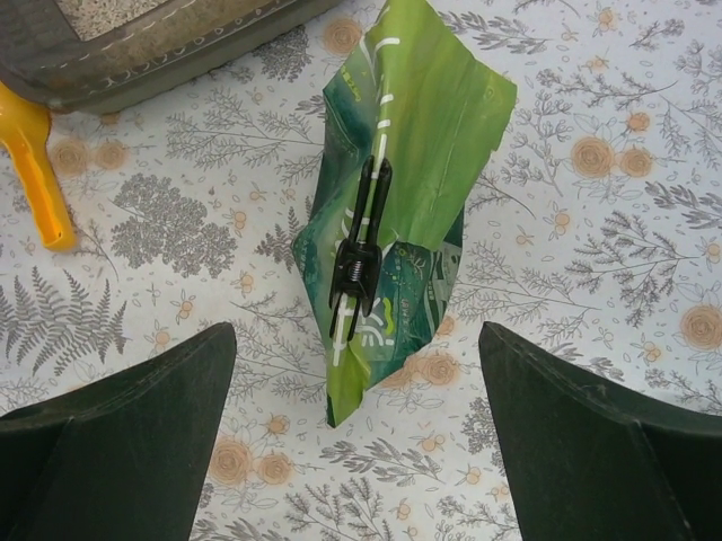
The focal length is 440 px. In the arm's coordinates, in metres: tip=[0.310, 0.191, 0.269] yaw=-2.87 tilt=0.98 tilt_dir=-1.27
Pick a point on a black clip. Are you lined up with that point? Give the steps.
Black clip: at (357, 267)
Going straight down, the gripper lands at: (368, 329)
Gap right in the picture ≈ -0.003 m
Gap up in the picture ≈ 0.030 m
Picture right, in the arm's axes = (cos(yaw), sin(yaw)) = (cos(-2.87), sin(-2.87)) = (-0.963, -0.268)
Picture up, in the arm's axes = (-sin(yaw), cos(yaw)) = (0.268, -0.963)
Move = gap right × picture right + gap up × picture up = -0.003 × (-0.963, -0.268) + 0.030 × (0.268, -0.963) = (0.011, -0.028) m
New position = tip + move = (0.310, 0.191) + (0.011, -0.028) = (0.321, 0.163) m
Length of the move = √(0.011² + (-0.028)²) = 0.030 m
Lined up (within 0.02 m)? 0.030 ≥ 0.02, so no
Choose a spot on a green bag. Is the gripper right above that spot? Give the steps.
Green bag: at (412, 100)
Going straight down, the gripper lands at: (368, 329)
Gap right in the picture ≈ 0.025 m
Gap up in the picture ≈ 0.123 m
Picture right, in the arm's axes = (cos(yaw), sin(yaw)) = (cos(-2.87), sin(-2.87)) = (-0.963, -0.268)
Picture up, in the arm's axes = (-sin(yaw), cos(yaw)) = (0.268, -0.963)
Move = gap right × picture right + gap up × picture up = 0.025 × (-0.963, -0.268) + 0.123 × (0.268, -0.963) = (0.009, -0.125) m
New position = tip + move = (0.310, 0.191) + (0.009, -0.125) = (0.319, 0.066) m
Length of the move = √(0.009² + (-0.125)²) = 0.125 m
Lined up (within 0.02 m)? 0.125 ≥ 0.02, so no
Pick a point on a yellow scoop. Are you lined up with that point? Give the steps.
Yellow scoop: at (24, 118)
Going straight down, the gripper lands at: (368, 329)
Gap right in the picture ≈ -0.319 m
Gap up in the picture ≈ 0.189 m
Picture right, in the arm's axes = (cos(yaw), sin(yaw)) = (cos(-2.87), sin(-2.87)) = (-0.963, -0.268)
Picture up, in the arm's axes = (-sin(yaw), cos(yaw)) = (0.268, -0.963)
Move = gap right × picture right + gap up × picture up = -0.319 × (-0.963, -0.268) + 0.189 × (0.268, -0.963) = (0.358, -0.097) m
New position = tip + move = (0.310, 0.191) + (0.358, -0.097) = (0.668, 0.094) m
Length of the move = √(0.358² + (-0.097)²) = 0.371 m
Lined up (within 0.02 m)? 0.371 ≥ 0.02, so no
